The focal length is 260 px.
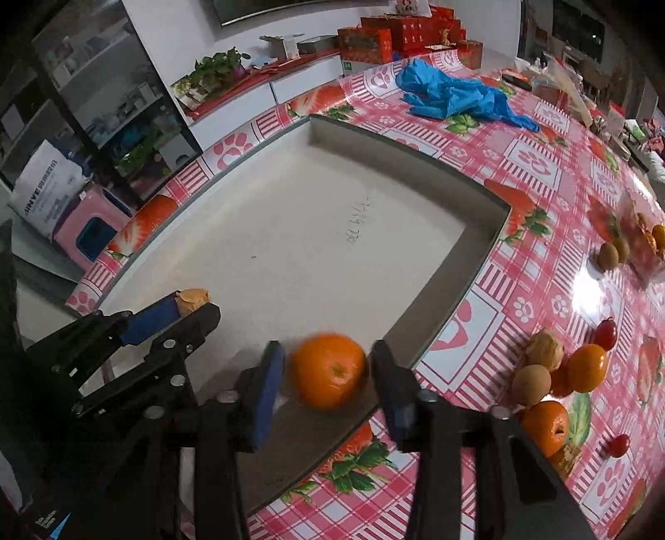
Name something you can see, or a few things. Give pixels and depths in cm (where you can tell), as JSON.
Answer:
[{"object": "pink checked tabletop", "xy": [540, 175]}, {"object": "orange", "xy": [328, 370], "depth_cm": 11.3}, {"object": "clear container", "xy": [640, 237]}]

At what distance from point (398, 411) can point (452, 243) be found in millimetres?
140

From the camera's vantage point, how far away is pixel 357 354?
0.389 feet

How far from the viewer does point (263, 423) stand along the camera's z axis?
7.2cm

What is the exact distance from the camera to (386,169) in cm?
20.6

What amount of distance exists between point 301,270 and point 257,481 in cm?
14.8

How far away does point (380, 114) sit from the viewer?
267 millimetres

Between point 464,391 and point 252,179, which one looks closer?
point 464,391

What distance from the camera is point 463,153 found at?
0.217 metres

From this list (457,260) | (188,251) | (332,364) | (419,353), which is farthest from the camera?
(188,251)

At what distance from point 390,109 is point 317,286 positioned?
0.880ft

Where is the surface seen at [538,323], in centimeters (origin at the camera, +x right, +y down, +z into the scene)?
(15.3, 2.8, 13.6)

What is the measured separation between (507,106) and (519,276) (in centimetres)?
28.4

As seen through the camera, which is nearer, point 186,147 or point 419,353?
point 419,353

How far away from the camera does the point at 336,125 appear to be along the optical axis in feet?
0.694

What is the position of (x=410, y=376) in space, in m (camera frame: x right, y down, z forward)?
(0.032, 0.035, 0.089)

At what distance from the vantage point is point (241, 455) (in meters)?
0.130

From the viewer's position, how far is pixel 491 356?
0.442 ft
